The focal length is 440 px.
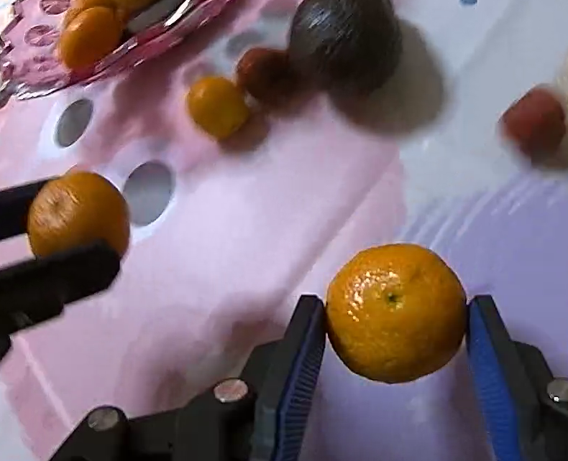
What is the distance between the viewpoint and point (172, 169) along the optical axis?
24.9 centimetres

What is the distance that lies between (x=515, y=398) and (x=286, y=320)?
0.433 ft

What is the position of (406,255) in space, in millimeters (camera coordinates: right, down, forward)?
(33, 7, 115)

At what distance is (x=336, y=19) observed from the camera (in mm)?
181

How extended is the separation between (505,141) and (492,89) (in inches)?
1.24

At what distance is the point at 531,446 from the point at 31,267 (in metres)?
0.13

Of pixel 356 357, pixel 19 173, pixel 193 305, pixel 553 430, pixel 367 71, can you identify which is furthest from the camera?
pixel 19 173

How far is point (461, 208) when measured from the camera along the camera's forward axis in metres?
0.18

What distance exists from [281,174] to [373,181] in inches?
1.87

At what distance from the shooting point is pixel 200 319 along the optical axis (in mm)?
212

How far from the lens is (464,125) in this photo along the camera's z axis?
195 mm

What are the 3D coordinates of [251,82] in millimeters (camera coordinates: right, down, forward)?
(-19, -77, 223)

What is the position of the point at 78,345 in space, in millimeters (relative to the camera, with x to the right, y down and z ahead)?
(-126, 68, 236)

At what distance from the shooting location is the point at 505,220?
174mm

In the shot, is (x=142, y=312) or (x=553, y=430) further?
(x=142, y=312)

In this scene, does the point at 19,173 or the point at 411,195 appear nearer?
the point at 411,195

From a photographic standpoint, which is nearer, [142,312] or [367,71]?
[367,71]

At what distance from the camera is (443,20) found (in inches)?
8.63

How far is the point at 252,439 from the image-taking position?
79 mm

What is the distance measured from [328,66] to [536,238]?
4.74 inches

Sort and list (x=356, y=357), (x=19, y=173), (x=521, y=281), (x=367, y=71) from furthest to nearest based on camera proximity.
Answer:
1. (x=19, y=173)
2. (x=367, y=71)
3. (x=521, y=281)
4. (x=356, y=357)

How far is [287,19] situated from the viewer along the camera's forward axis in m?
0.26

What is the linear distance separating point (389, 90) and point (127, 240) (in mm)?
149
